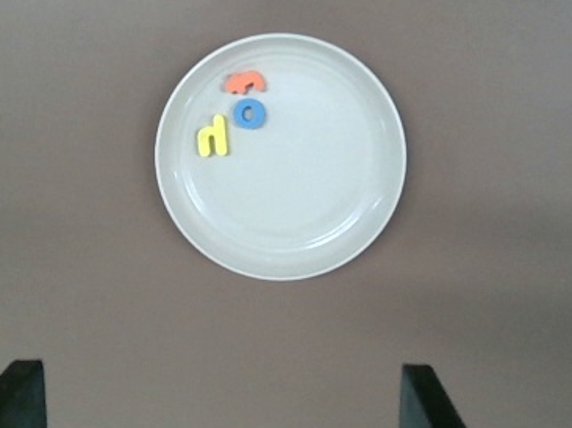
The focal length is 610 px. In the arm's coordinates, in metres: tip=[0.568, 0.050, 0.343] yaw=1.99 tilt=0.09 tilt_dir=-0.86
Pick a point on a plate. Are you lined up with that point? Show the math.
Plate: at (280, 158)
Where the gripper would land: (285, 171)
Offset right in the image ≈ -0.004 m
Offset up in the image ≈ 0.011 m
Image right, in the arm's axes = (cos(yaw), sin(yaw)) = (cos(1.99), sin(1.99)) = (-0.407, 0.913)
Image up, in the arm's axes = (-sin(yaw), cos(yaw)) = (-0.913, -0.407)
Move = offset right · image right + offset up · image up = -0.004 · (-0.407, 0.913) + 0.011 · (-0.913, -0.407) = (-0.008, -0.008) m
Goal = tip + move = (0.568, 0.050) + (-0.008, -0.008) = (0.560, 0.042) m
Distance to move = √((-0.008)² + (-0.008)²) = 0.011 m
Lined up (within 0.02 m)? 0.011 < 0.02, so yes
